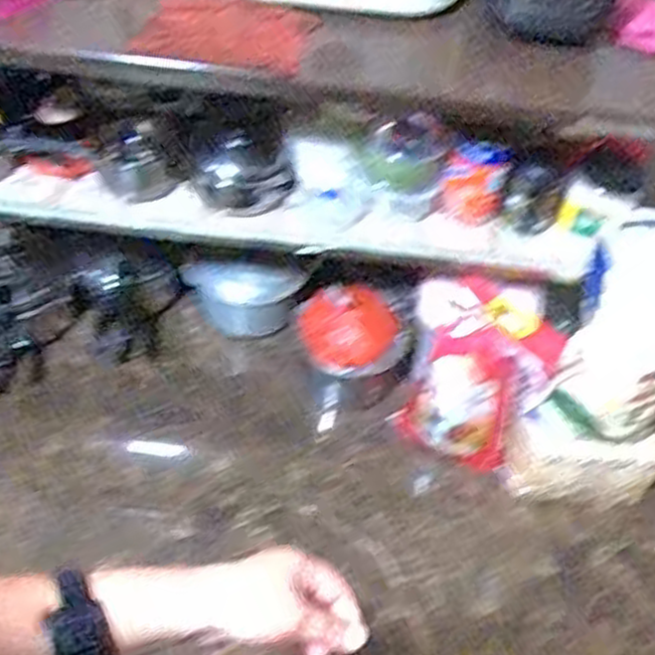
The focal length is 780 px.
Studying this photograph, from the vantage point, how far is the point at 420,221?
5.185ft

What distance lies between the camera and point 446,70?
1360mm

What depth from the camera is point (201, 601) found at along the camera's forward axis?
1.789 feet

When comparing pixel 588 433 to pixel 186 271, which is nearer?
pixel 588 433

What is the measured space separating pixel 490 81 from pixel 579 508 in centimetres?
91.4

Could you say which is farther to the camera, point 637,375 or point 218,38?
point 637,375

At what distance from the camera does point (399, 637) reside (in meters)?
1.496

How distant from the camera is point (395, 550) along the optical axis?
160.4cm

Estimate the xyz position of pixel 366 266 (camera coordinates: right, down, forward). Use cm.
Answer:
(8.3, -13.1, 166.6)

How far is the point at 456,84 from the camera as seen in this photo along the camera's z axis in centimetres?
137.8

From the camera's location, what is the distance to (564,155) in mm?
1473

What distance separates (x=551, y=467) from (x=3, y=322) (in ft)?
3.998

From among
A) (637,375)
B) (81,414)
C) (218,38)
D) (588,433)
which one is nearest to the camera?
(218,38)

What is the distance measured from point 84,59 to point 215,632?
0.950 metres

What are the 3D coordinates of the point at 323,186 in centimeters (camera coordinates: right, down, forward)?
(-0.8, -28.0, 152.9)

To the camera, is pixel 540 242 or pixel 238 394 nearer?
pixel 540 242

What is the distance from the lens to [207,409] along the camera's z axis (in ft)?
5.828

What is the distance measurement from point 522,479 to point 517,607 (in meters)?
0.253

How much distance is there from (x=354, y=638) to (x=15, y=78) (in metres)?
1.206

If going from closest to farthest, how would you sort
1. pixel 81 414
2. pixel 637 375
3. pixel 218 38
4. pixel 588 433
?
pixel 218 38 < pixel 637 375 < pixel 588 433 < pixel 81 414

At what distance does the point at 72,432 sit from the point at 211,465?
0.317 metres

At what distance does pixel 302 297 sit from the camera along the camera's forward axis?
1.778 meters

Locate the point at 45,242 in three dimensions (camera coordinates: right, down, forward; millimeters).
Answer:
(-621, -190, 1710)
